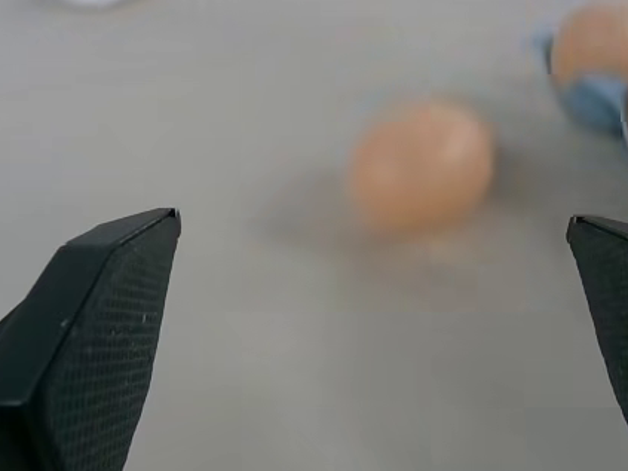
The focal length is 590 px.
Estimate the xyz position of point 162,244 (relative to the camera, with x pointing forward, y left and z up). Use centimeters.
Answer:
(9.7, 2.5, -0.1)

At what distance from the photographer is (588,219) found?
3.82 inches

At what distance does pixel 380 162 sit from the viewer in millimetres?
179

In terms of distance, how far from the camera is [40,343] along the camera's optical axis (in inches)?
2.49

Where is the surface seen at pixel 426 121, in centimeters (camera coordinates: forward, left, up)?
(19.1, -3.7, 3.8)

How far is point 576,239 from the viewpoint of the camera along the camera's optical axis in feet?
0.33

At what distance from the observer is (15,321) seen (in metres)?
0.07

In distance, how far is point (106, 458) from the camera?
0.07m

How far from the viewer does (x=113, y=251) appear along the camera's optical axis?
7.7cm

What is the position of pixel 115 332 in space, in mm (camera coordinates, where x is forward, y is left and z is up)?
(75, 25, -12)

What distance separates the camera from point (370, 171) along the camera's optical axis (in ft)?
0.58

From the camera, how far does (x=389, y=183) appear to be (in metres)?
0.17
